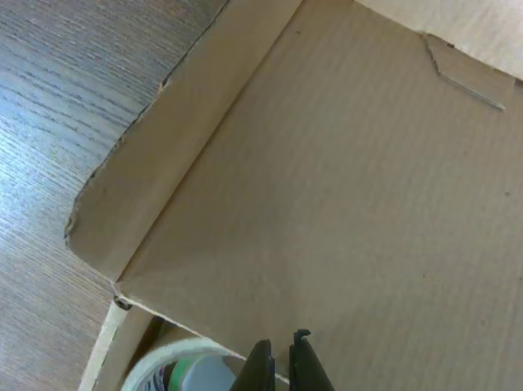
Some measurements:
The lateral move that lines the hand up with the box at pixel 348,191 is 1.9 cm right.
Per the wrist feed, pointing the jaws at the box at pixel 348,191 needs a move up.
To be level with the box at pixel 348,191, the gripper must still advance 3.5 cm.
